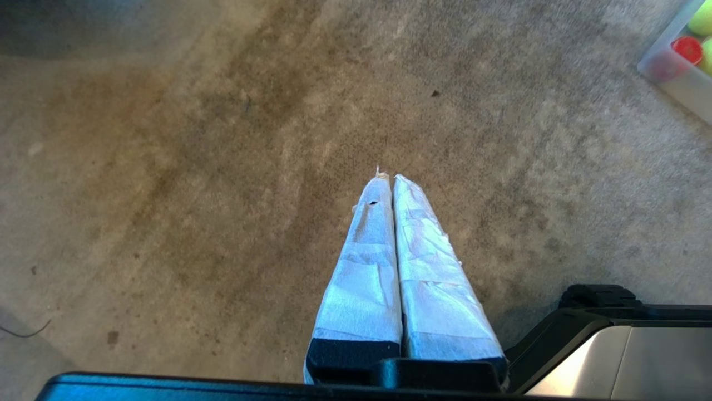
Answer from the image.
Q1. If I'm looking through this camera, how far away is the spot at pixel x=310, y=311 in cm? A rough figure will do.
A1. Its depth is about 59 centimeters.

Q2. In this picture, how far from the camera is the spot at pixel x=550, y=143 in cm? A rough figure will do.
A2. Maybe 59 centimeters.

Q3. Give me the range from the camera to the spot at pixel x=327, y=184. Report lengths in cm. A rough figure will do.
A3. Depth: 60 centimeters.

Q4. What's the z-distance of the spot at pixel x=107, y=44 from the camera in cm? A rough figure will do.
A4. Close to 62 centimeters.

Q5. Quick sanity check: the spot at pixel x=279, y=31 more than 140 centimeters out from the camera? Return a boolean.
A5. False

